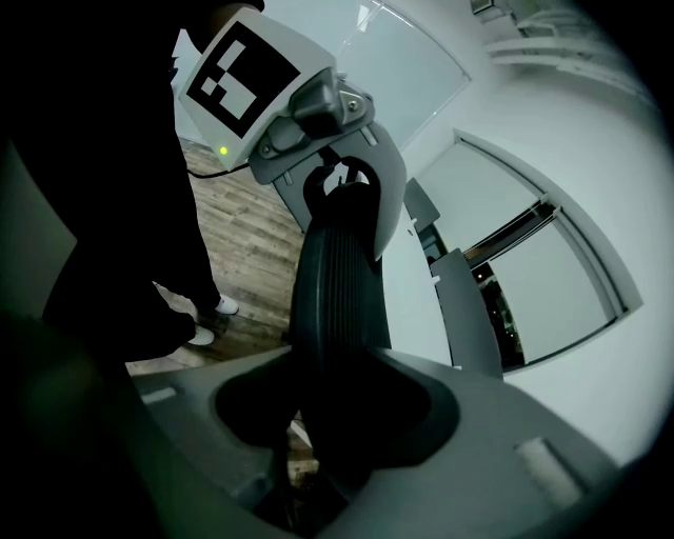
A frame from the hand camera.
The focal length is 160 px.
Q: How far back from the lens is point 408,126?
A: 1.346 meters.
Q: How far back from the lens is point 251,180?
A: 1.590 meters.
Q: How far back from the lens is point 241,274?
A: 1.091 meters.
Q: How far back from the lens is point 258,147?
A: 0.096 meters.
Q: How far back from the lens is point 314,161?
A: 0.100 meters.
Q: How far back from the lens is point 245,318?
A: 0.968 meters.
